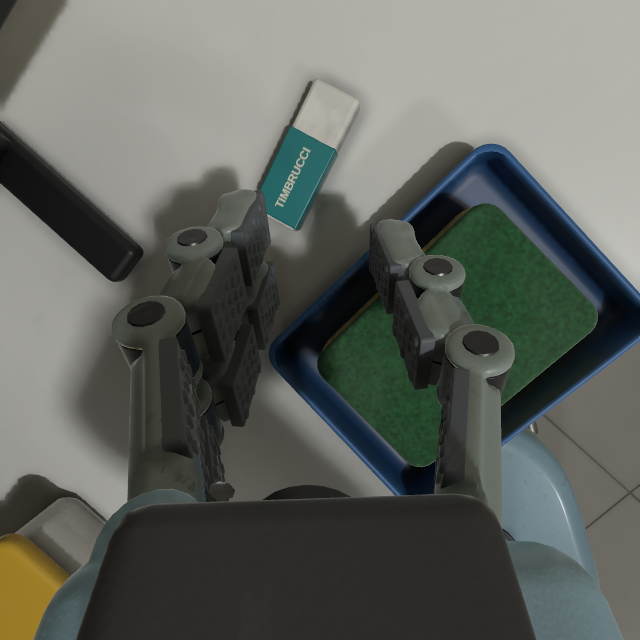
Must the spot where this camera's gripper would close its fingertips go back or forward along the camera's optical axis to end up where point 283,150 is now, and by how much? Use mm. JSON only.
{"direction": "forward", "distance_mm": 50}

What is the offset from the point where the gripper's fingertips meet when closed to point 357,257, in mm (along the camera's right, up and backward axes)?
(17, 10, -65)

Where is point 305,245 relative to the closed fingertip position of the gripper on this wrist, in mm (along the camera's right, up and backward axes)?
(-7, 17, -68)

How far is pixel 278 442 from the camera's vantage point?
230 millimetres

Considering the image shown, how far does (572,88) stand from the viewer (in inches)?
7.35

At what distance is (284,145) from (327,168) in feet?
0.069

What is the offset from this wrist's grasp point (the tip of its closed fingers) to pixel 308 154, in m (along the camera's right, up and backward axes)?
(-0.005, 0.053, -0.049)

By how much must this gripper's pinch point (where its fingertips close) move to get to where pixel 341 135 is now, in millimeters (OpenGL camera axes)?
(9, 60, -47)

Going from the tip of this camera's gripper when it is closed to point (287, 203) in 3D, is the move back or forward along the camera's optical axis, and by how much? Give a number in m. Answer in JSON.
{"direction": "forward", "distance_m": 0.054}

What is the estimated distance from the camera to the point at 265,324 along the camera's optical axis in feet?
0.476

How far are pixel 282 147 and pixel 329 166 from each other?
0.022 m

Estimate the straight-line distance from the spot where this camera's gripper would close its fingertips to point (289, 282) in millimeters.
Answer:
73

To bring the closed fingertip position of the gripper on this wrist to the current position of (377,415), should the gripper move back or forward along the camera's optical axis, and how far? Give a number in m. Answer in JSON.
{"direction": "forward", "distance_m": 0.039}

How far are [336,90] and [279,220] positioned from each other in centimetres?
5.9

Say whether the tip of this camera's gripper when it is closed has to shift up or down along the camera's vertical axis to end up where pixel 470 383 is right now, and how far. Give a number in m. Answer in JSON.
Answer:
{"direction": "down", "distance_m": 0.032}

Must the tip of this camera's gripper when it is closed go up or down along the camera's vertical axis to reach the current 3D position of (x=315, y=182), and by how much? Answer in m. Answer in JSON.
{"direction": "up", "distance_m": 0.041}

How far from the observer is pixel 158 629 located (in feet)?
0.098

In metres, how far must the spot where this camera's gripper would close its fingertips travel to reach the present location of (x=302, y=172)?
0.069

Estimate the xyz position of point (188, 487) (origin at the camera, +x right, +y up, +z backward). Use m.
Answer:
(-0.021, -0.026, -0.070)

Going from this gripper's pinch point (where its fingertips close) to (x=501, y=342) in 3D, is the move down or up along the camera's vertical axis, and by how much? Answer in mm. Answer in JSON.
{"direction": "down", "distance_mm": 24}
